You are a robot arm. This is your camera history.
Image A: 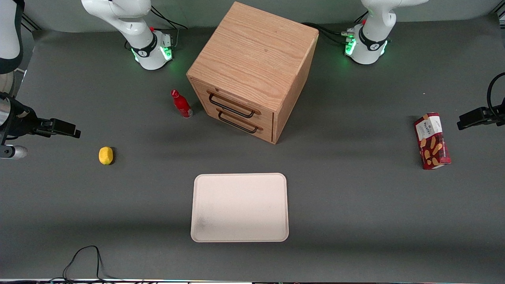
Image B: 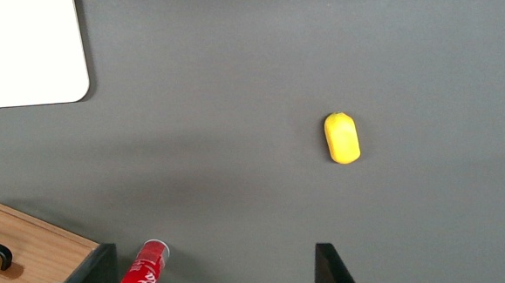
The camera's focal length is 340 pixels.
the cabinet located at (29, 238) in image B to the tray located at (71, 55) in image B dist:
32.3 centimeters
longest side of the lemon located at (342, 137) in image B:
8.0 centimeters
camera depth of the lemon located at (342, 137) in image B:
49.7 centimeters
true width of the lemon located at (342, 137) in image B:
4.9 centimeters
